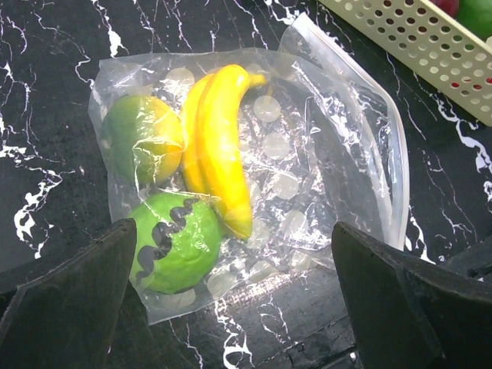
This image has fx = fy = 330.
Depth estimate for the yellow banana @ x=231, y=81, please.
283 mm.
Operator question: is the pale green basket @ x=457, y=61 to the gripper's left in this view?
Nope.
Measured only along the gripper's pointing direction, how far away from the fingertips is the green pepper?
271 mm.
